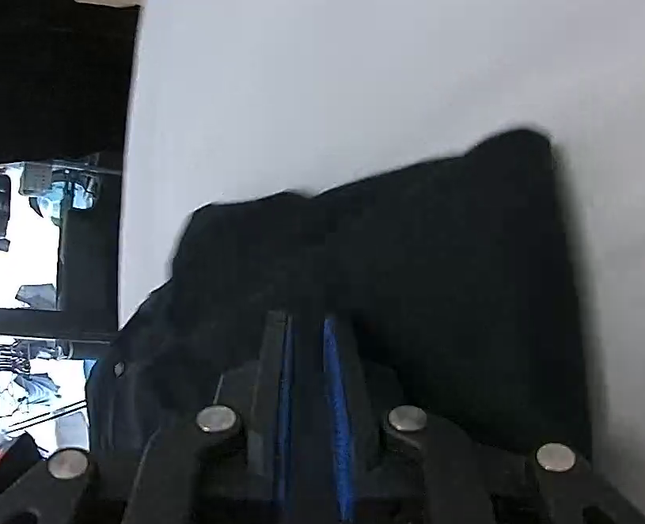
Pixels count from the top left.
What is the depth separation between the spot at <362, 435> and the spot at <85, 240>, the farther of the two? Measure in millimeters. Seen from the camera, the spot at <85, 240> lies further off than the spot at <362, 435> by about 1385 millimetres.
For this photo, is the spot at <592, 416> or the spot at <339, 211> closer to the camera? Checking the spot at <592, 416> against the spot at <339, 211>, the one with less depth is the spot at <592, 416>.
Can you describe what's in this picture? A dark piece of fabric lies on a plain white surface, with a black gripper with blue-lined fingers reaching over it from the bottom. On the left, past the edge of the surface, there is a dark area and a bright, cluttered background.
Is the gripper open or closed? The gripper looks nearly closed, with only a narrow gap between its fingers.
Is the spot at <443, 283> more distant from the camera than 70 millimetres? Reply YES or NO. YES
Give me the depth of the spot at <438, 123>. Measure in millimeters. Along the camera's viewing axis, the spot at <438, 123> is 144 millimetres out.
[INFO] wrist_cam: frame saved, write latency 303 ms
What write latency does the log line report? The log line reports a write latency of 303 ms.
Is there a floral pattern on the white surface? No, the white surface is plain.
